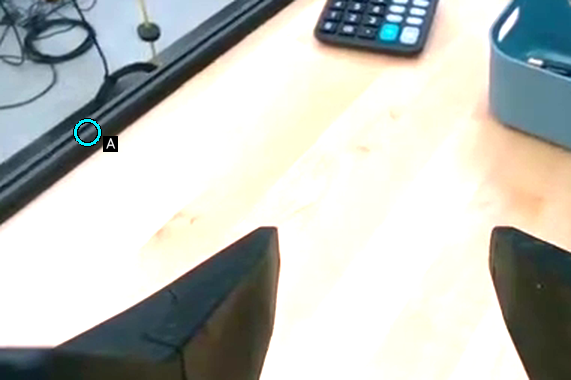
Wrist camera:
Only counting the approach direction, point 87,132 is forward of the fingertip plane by 31.3 cm.
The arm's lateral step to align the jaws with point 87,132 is 23.9 cm left.
